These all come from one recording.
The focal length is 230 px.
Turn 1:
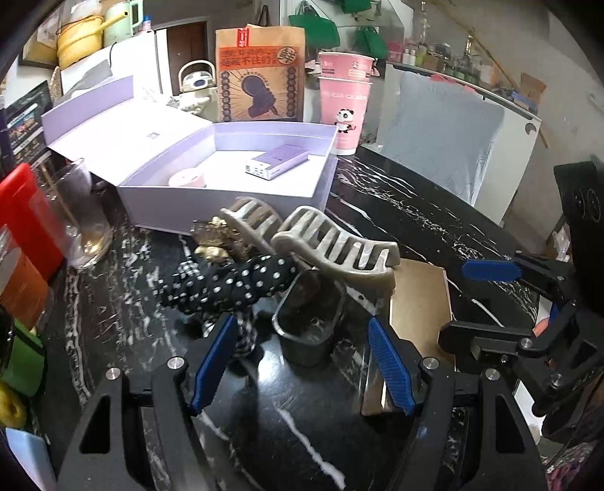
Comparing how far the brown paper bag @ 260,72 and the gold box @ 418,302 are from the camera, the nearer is the gold box.
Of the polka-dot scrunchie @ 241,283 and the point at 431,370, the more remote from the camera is the polka-dot scrunchie @ 241,283.
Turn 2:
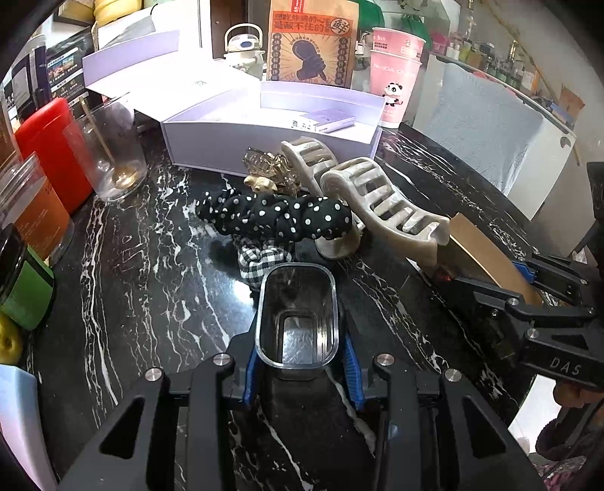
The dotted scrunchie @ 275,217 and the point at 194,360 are 93 mm apart.
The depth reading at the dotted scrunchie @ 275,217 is 122 mm.
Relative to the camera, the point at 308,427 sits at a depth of 94 mm.
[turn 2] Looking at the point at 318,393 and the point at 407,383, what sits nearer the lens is the point at 407,383.
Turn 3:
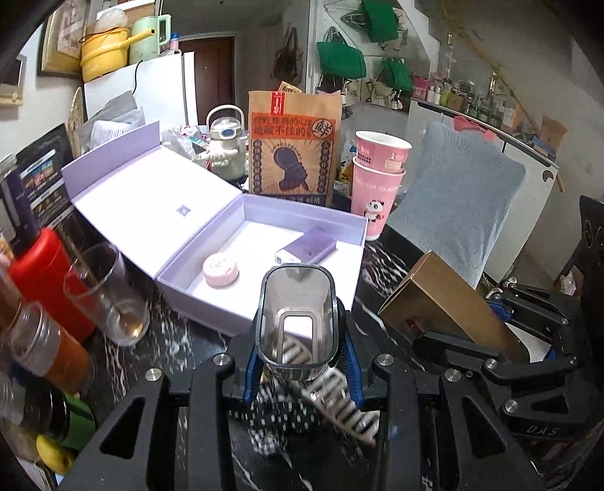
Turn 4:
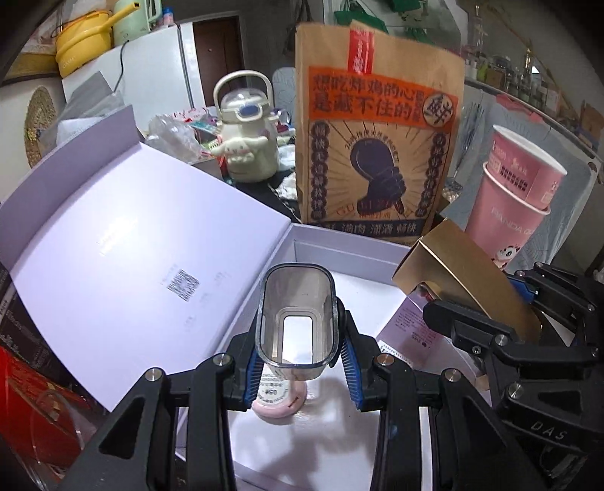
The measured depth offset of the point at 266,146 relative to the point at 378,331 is 129 mm.
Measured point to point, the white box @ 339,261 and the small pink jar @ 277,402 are 148 mm apart.
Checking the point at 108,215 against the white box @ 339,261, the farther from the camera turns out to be the white box @ 339,261.
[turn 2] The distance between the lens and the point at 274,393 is 104 mm.
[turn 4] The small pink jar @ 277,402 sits 144 mm from the camera.
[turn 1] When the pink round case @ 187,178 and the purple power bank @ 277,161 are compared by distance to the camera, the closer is the pink round case.
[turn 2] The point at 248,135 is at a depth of 179 mm.
